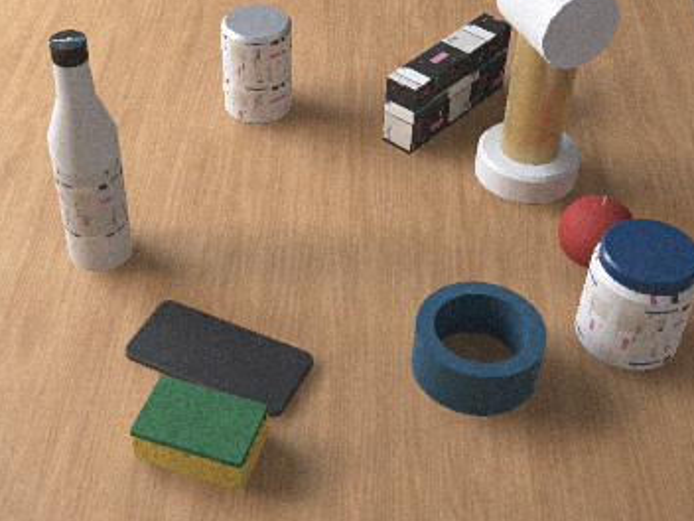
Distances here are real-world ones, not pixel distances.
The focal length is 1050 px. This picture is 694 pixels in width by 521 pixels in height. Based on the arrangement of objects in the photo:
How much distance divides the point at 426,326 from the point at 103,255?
30.5 cm

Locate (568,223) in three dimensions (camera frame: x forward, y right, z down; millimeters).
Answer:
(962, 199, -33)

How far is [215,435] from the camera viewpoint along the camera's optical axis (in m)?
0.791

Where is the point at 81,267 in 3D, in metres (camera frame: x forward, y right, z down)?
(0.962, -0.247, 0.007)

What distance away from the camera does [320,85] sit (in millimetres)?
1190

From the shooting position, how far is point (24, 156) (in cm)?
107.9

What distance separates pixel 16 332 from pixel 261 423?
25.2 centimetres

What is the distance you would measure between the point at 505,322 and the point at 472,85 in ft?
1.105

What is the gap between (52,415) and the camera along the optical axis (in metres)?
0.841

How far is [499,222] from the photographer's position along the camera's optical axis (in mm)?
1033

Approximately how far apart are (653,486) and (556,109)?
361mm

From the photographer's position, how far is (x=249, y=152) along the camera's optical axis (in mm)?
1097

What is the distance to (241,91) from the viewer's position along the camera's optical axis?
1102 millimetres

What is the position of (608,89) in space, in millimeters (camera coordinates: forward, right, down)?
(1202, 293, -193)

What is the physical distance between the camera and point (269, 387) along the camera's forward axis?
861mm

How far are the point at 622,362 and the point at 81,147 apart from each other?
0.484 m

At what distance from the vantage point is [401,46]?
125.5 cm
